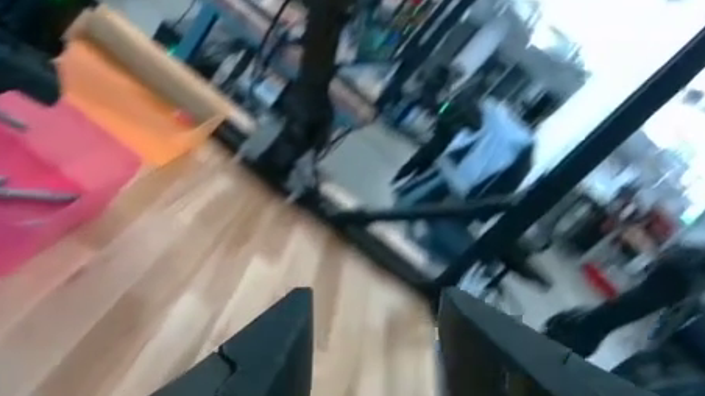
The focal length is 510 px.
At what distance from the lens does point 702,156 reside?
4.254 m

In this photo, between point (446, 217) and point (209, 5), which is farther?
point (209, 5)

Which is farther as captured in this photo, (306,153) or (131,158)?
(306,153)

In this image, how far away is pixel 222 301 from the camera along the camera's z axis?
537 mm

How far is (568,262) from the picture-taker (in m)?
4.982

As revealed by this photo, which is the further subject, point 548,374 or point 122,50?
point 122,50

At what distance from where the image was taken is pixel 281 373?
2.69 inches

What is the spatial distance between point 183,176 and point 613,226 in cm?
481.9

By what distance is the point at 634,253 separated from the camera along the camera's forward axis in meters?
4.676

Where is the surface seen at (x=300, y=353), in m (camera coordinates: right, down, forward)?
(-0.009, 0.026, 0.082)

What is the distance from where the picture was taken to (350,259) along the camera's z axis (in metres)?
0.822

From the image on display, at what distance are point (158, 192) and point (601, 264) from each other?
4.950m

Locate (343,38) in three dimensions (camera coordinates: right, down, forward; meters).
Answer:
(-0.012, -0.210, 0.679)

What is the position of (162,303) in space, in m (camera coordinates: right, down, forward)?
(-0.184, 0.102, 0.478)

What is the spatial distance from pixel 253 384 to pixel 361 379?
22.35 inches

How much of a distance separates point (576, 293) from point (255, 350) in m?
5.258

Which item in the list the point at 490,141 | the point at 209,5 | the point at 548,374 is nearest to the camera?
the point at 548,374

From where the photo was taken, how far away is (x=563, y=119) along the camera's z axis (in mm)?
4165

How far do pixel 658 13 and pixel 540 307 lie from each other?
2.476 metres

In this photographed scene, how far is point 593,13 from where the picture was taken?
4.169m

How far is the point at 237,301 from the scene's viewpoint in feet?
1.820

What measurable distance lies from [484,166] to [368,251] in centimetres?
179.0

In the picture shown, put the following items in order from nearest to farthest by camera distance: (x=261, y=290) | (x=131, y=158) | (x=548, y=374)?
(x=548, y=374) → (x=131, y=158) → (x=261, y=290)
